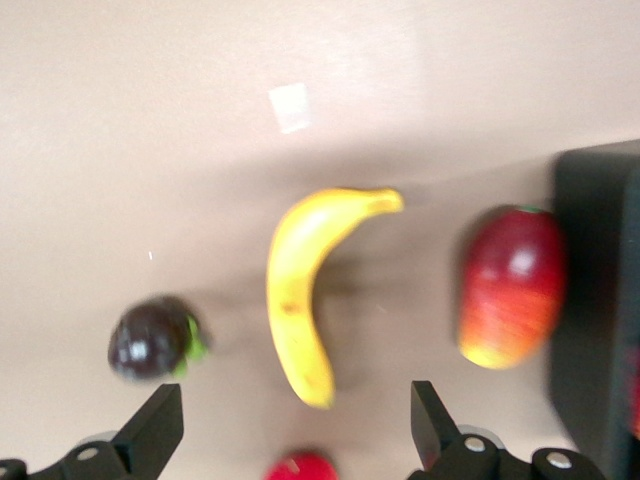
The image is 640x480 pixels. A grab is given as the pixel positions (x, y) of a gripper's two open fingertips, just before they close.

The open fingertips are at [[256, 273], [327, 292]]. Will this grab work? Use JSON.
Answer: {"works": true}

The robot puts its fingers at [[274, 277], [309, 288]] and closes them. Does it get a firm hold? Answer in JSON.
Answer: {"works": false, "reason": "too_narrow"}

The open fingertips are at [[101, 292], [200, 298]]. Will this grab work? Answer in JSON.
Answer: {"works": false, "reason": "slips"}

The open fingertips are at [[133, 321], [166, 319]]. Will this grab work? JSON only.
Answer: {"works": false, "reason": "too_narrow"}

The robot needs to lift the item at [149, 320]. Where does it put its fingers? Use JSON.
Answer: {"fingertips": [[112, 304], [203, 368]]}

